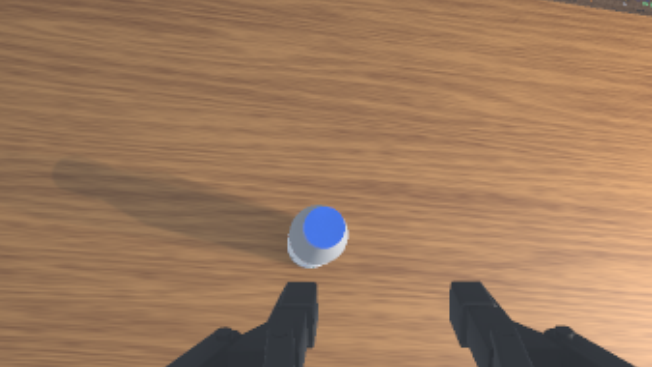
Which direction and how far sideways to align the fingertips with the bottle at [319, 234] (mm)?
My estimate is 34 mm left.

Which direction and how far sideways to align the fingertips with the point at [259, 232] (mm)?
My estimate is 105 mm left.

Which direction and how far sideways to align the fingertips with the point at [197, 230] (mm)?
My estimate is 166 mm left.

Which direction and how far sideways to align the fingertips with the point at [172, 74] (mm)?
My estimate is 206 mm left.

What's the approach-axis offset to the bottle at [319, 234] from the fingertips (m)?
Something like 0.166 m.

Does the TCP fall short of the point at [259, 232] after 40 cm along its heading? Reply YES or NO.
NO

